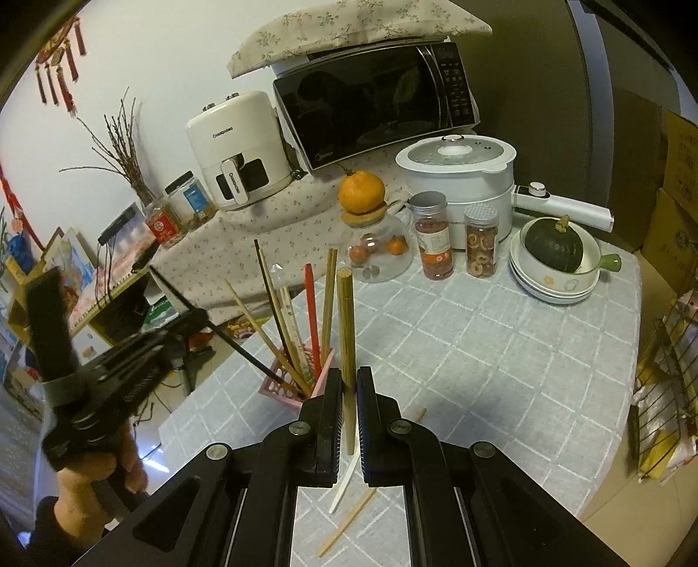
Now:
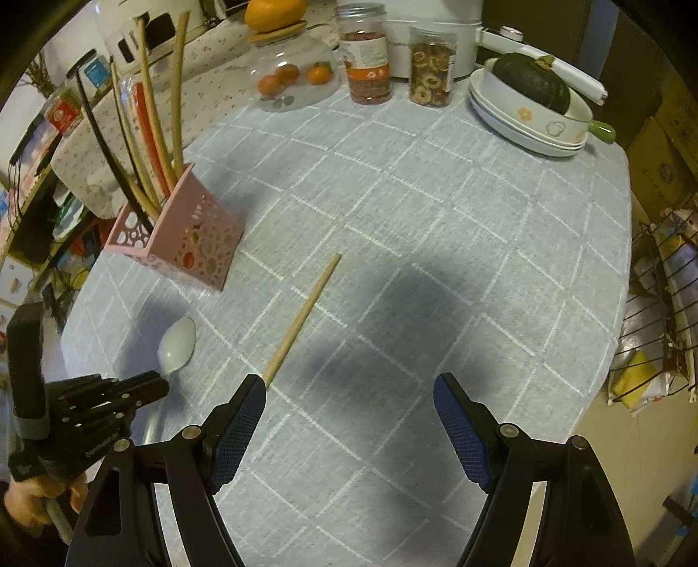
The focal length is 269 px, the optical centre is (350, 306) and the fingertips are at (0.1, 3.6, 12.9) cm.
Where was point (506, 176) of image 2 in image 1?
[536, 334]
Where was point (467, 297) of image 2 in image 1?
[505, 429]
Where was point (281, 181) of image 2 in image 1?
[380, 350]
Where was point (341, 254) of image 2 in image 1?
[426, 408]
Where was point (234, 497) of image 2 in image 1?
[335, 563]
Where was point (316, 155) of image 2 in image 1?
[404, 331]
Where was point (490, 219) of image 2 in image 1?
[522, 373]
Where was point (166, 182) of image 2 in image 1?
[318, 366]
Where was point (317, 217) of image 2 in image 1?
[408, 381]
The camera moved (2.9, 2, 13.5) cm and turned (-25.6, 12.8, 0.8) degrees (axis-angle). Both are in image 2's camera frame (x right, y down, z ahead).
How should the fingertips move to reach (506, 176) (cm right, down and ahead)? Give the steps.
Same point in image 1: (536, 334)
Lens distortion: too large to triangulate
Depth ≈ 22.7 cm
Right of the camera ≈ 16.6 cm
Down from the camera ≈ -13.9 cm
From the fingertips = (right, down, depth) − fingertips = (16.6, -13.9, 22.7) − (0.1, 3.6, 12.9) = (16.5, -17.5, 9.8) cm
Between the fingers? no
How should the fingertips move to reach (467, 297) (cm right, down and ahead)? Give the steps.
Same point in image 1: (505, 429)
Lens distortion: too large to triangulate
Depth ≈ 20.1 cm
Right of the camera ≈ 9.4 cm
Down from the camera ≈ -0.8 cm
From the fingertips = (right, down, depth) − fingertips = (9.4, -0.8, 20.1) − (0.1, 3.6, 12.9) = (9.3, -4.4, 7.2) cm
Between the fingers? no
